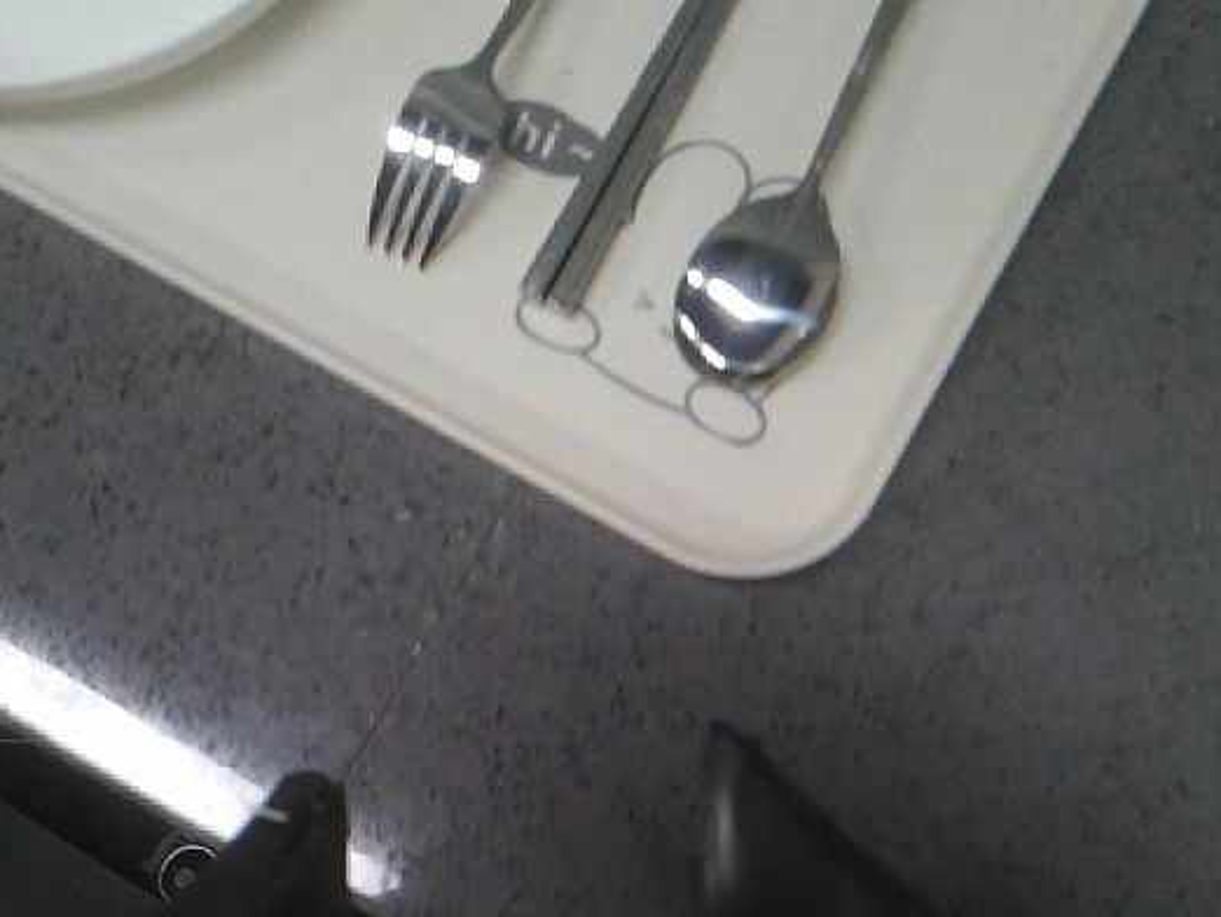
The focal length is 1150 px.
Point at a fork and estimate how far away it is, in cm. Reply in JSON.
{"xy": [447, 129], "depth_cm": 28.3}
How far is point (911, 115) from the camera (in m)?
0.298
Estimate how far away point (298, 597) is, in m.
0.270
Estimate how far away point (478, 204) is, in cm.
29.2
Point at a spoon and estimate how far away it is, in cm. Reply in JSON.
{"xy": [759, 286], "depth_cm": 27.8}
